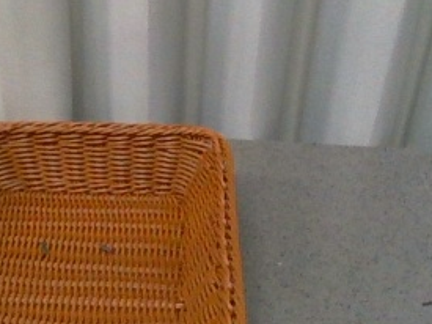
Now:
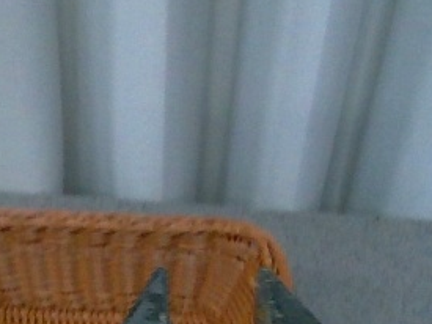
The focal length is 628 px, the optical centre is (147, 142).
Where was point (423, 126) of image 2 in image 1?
[345, 70]
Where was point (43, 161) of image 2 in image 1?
[57, 101]
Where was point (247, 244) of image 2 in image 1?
[204, 141]
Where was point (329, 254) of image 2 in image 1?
[274, 166]
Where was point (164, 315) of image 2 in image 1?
on the gripper
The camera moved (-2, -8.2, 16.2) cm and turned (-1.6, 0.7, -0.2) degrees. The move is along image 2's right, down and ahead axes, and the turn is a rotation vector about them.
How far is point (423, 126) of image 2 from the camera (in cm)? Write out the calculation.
In image 1: (345, 70)
Lens distortion: small
Without the rotation = (345, 70) rotated by (1.6, -0.7, 0.2) degrees = (338, 53)
Shift in x = 338 - 423 = -85 px
Pixels from centre = 338 - 147 = 191 px
Depth = (focal length × move right - pixels from centre × move ahead) / shift = (628 × (-2) - 191 × 16.2) / (-85) = (-1256 - 3094.2) / (-85) = -4350.2 / (-85) = 51.2 cm
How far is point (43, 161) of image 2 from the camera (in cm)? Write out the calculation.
In image 1: (57, 101)
Lens distortion: small
Without the rotation = (57, 101) rotated by (1.6, -0.7, 0.2) degrees = (49, 83)
Shift in y = 83 - 161 = -78 px
Pixels from centre = 83 - 142 = -59 px
Depth = (focal length × move down - pixels from centre × move ahead) / shift = (628 × (-8.2) - (-59) × 16.2) / (-78) = (-5149.6 - (-955.8)) / (-78) = -4193.8 / (-78) = 53.8 cm
